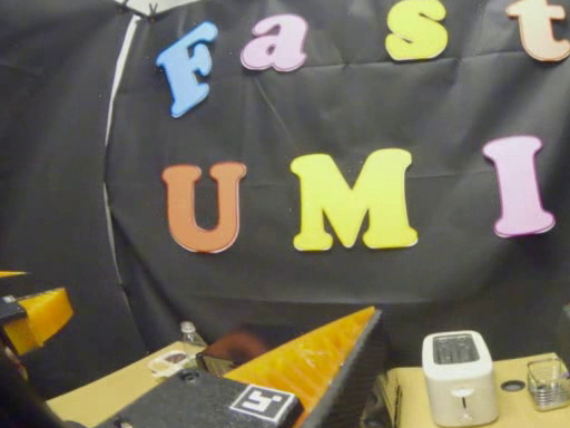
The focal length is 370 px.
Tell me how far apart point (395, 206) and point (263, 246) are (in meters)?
0.411

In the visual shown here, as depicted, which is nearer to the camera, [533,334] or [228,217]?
[533,334]

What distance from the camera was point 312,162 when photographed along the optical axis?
1036mm

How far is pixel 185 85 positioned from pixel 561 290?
54.73 inches

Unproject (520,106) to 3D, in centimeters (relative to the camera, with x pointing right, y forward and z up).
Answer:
(63.1, 78.0, 34.2)

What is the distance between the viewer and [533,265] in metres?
0.766

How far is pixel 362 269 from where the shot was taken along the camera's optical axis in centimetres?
96.3

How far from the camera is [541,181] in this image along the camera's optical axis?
0.745 metres

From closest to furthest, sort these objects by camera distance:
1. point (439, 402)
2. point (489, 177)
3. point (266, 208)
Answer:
1. point (439, 402)
2. point (489, 177)
3. point (266, 208)

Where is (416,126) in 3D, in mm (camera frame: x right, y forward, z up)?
(360, 915, 278)

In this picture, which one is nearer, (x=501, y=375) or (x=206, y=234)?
(x=501, y=375)

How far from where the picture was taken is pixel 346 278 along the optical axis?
976 mm

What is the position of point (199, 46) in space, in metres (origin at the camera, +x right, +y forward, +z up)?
(-0.373, 1.146, 0.628)

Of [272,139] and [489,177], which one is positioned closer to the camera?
[489,177]

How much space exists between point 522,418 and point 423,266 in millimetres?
522

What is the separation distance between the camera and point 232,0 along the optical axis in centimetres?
111.9

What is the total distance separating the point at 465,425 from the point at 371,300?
49.3 centimetres

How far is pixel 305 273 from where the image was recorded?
3.342 feet

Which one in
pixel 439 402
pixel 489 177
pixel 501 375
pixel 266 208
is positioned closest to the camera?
pixel 439 402

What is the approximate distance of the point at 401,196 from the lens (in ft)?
3.040

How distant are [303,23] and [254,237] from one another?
778mm

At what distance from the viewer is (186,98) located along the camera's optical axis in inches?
45.40

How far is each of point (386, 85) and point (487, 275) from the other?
679 millimetres
